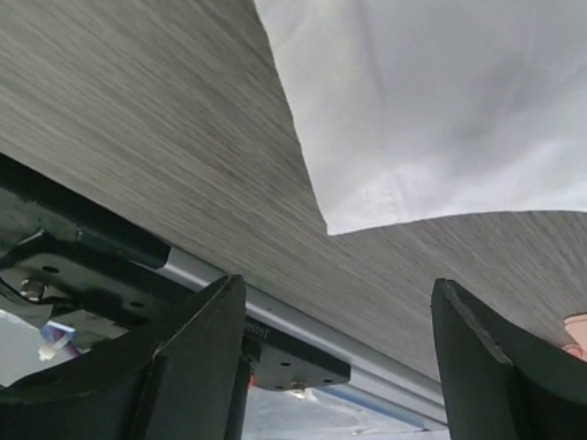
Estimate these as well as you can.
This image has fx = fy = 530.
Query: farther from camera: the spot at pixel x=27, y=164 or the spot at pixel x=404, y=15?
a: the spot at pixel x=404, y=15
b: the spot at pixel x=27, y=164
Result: b
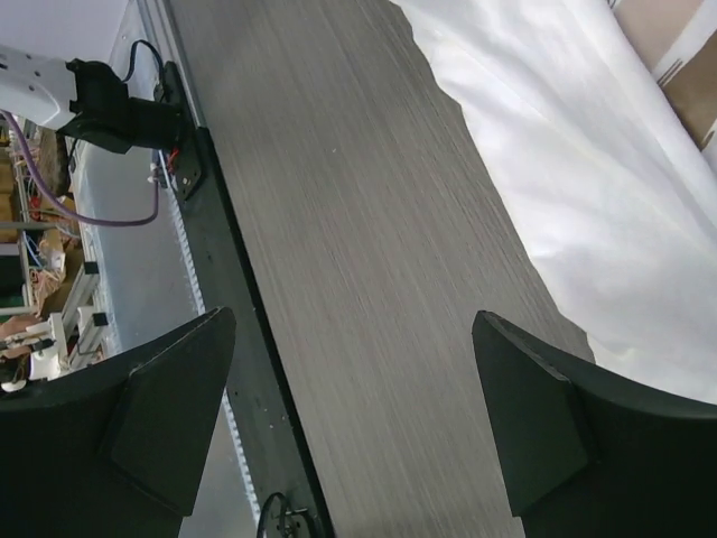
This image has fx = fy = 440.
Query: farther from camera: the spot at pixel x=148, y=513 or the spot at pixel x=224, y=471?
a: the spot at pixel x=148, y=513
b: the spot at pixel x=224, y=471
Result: b
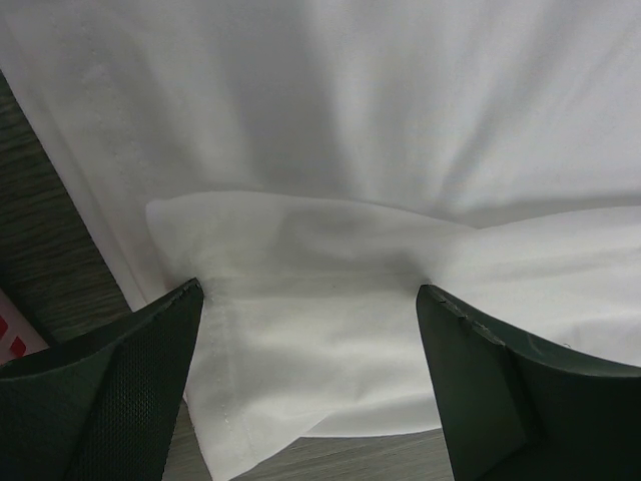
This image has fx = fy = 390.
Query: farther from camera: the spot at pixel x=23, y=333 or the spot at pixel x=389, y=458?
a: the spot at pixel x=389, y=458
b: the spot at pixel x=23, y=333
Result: a
